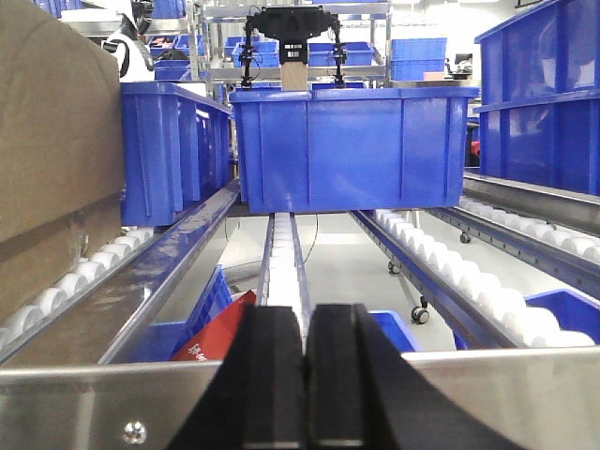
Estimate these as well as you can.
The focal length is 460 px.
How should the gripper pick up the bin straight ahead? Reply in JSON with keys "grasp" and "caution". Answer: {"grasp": "hold it firmly by the top rim", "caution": "keep it level and avoid bumping the neighbouring containers"}
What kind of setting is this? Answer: It looks like an indoor storage or picking area with metal-framed roller racks.
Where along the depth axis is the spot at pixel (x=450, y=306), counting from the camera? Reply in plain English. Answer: It's roughly 37.2cm from the lens.
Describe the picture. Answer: A dark gripper points toward a metal rack with white rollers holding blue bins, with a brown cardboard-like object on the left and more shelving behind.
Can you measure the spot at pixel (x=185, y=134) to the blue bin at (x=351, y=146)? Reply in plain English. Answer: Around 23.1cm.
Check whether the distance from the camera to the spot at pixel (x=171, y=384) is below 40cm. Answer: Yes
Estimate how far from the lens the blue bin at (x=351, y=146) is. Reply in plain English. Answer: 66.1cm or so.
